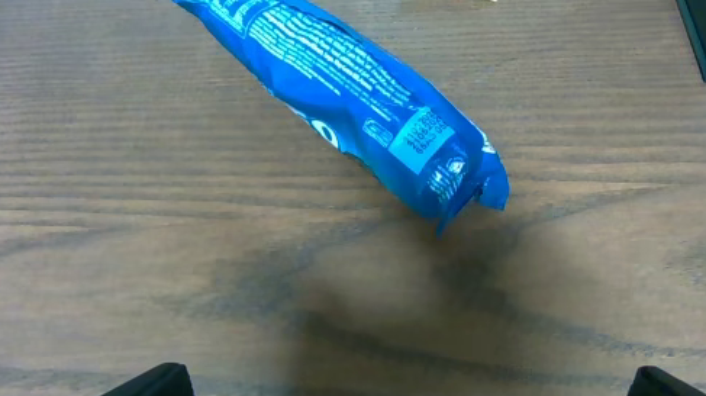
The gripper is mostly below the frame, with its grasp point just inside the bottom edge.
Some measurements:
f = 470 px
What depth would a depth sensor at the camera report for the blue packet? 19.1 cm.
The blue packet, left or right of the fingertips, and how much? 1.7 cm to the left.
What's the tool-frame vertical offset between the gripper's line and the blue packet? 3.4 cm up.
